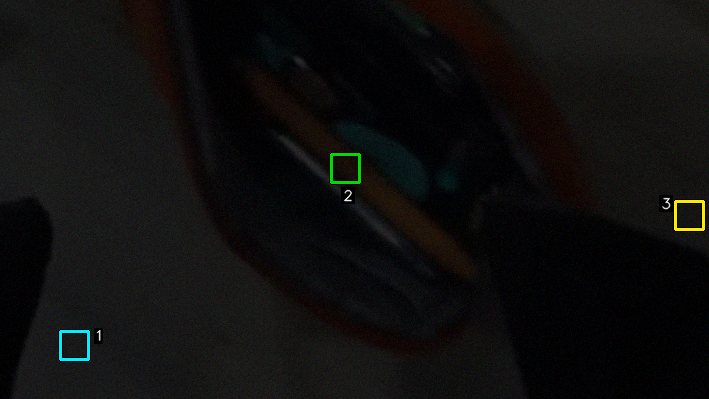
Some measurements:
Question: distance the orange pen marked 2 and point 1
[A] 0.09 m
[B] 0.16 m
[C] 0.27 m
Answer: [B]

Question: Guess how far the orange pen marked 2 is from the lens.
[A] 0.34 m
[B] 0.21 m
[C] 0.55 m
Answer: [A]

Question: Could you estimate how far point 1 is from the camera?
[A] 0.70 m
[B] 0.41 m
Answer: [B]

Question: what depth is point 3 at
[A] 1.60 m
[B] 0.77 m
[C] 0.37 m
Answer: [C]

